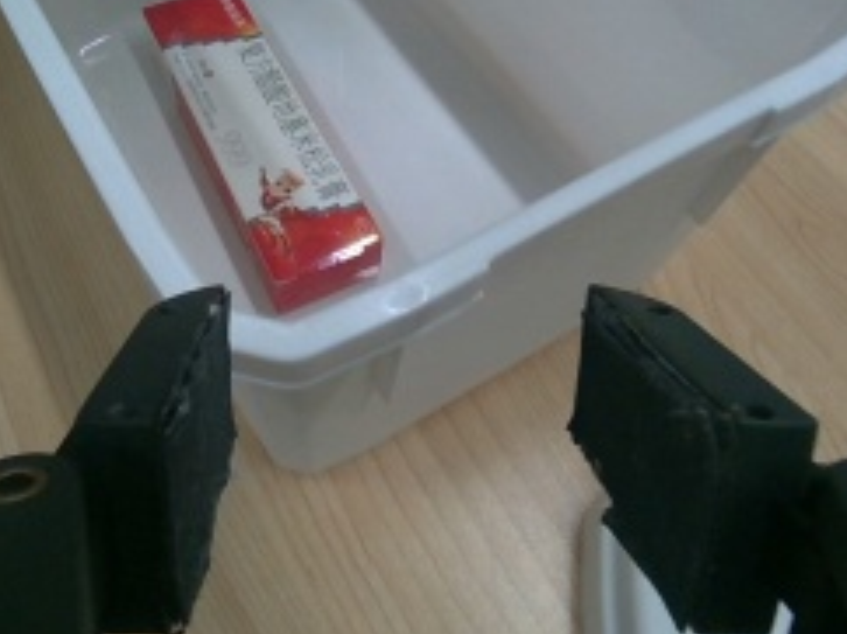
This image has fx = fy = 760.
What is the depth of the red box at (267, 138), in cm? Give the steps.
True size ≈ 3.9 cm
Endpoints: (215, 163), (310, 119)
Apparent size = √((310 − 215)² + (163 − 119)²) = 105 px
Depth = focal length × true size ÷ apparent size = 760 × 3.9 ÷ 105 = 28.2 cm
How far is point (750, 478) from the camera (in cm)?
7.1
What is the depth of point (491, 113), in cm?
31.2
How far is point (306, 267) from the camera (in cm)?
25.6
